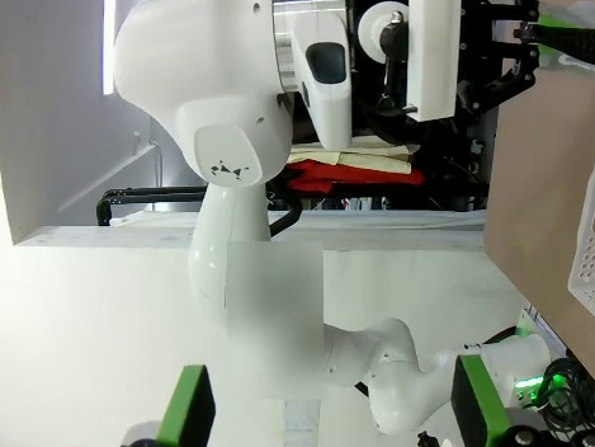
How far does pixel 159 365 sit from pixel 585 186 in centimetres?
189.9

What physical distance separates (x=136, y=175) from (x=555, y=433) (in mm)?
3452

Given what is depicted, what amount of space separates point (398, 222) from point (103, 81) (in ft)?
7.046

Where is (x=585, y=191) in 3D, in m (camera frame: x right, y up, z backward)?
(0.411, 0.049, -0.571)

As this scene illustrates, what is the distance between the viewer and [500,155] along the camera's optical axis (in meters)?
0.852

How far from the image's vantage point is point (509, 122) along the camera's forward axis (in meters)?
0.805

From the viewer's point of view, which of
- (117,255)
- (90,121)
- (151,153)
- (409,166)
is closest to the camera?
(117,255)

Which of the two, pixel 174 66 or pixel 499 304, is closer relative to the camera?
pixel 174 66

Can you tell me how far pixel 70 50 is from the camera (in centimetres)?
235.6

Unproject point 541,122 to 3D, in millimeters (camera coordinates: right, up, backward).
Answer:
(406, 173, -687)

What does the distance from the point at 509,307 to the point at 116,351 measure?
1842mm

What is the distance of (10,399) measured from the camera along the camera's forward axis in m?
2.093

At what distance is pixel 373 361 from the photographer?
84.8 centimetres

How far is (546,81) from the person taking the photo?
0.662m

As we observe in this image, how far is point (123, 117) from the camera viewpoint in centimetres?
324.5

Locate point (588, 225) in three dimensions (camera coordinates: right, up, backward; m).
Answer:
(0.344, 0.000, -0.473)

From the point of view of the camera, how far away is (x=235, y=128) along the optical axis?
0.333 m

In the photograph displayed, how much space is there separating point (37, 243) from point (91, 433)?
1.057 m

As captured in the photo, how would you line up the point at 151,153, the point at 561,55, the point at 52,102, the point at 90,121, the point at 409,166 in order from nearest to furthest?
the point at 561,55 → the point at 409,166 → the point at 52,102 → the point at 90,121 → the point at 151,153

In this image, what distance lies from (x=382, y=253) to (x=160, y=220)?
105.9 cm

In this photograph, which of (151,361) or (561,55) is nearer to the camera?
(561,55)

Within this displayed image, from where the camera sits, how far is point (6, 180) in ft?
6.177

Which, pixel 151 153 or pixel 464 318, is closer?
pixel 464 318
